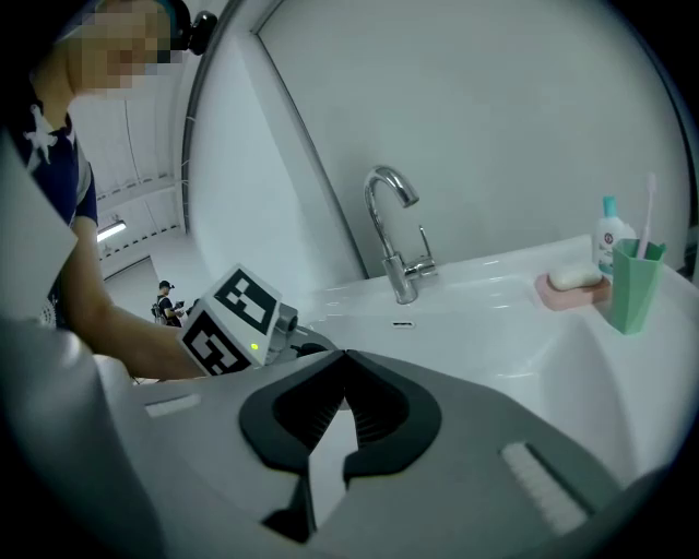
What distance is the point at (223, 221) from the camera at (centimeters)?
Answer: 102.5
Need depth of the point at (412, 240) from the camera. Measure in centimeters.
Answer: 50.5
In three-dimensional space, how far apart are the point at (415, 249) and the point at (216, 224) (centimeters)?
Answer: 153.1
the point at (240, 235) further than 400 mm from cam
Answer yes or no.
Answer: yes
